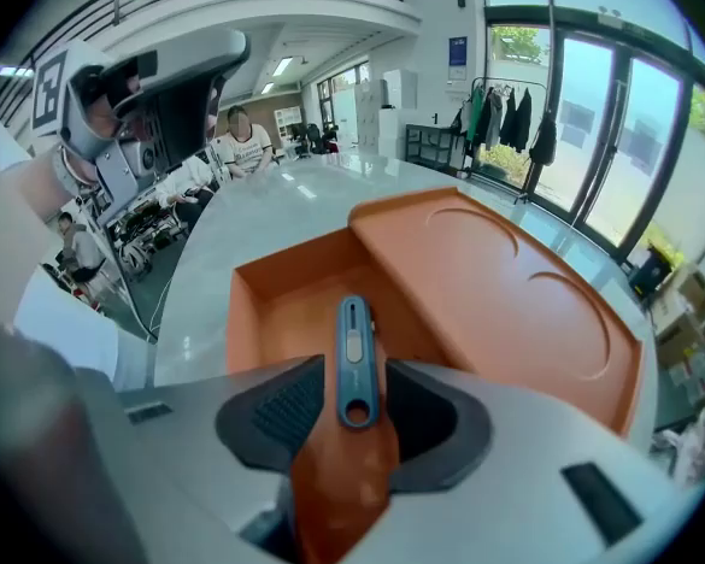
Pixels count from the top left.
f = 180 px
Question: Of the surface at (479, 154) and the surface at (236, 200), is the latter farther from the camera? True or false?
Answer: False

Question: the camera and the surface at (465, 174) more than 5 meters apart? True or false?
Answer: False

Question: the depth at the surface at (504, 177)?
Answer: 2.00 meters

